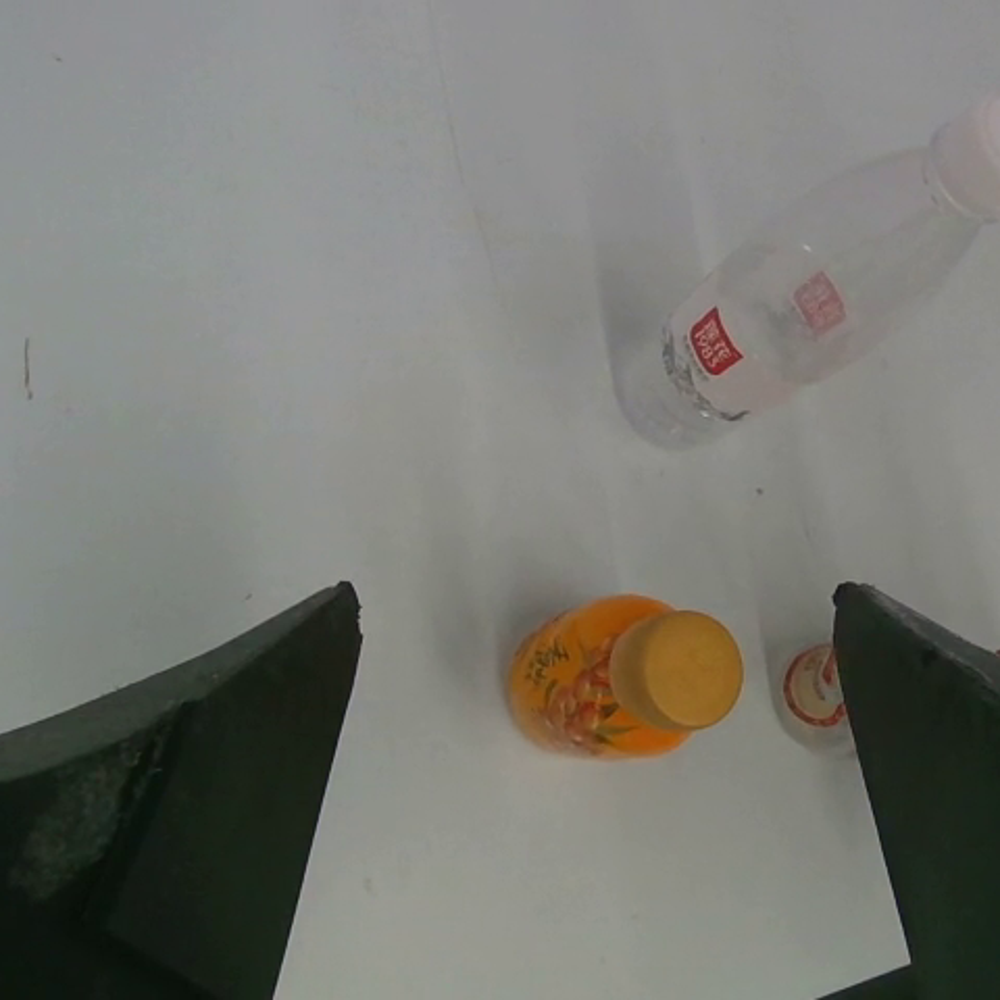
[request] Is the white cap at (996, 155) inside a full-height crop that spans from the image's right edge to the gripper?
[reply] Yes.
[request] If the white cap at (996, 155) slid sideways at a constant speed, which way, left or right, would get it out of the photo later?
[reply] Left.
